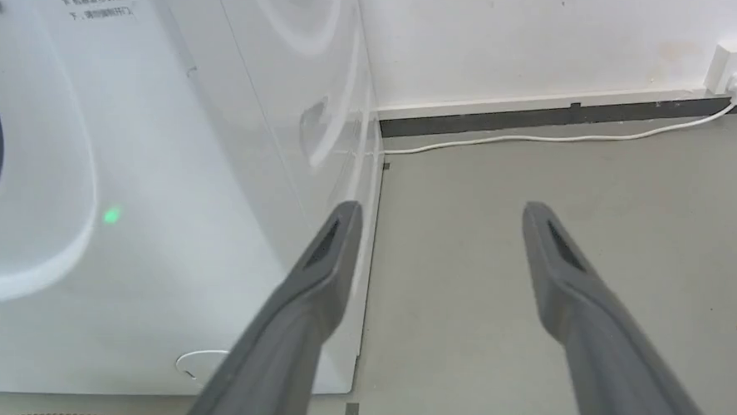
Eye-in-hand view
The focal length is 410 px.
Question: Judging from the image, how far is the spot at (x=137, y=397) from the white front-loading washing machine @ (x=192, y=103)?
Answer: about 474 millimetres

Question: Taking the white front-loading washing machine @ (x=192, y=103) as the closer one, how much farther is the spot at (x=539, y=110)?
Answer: about 543 millimetres

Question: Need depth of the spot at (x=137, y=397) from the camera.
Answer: about 546 millimetres

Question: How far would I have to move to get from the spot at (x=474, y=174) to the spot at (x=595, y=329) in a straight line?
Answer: about 694 millimetres

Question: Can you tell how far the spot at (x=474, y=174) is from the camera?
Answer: about 738 millimetres

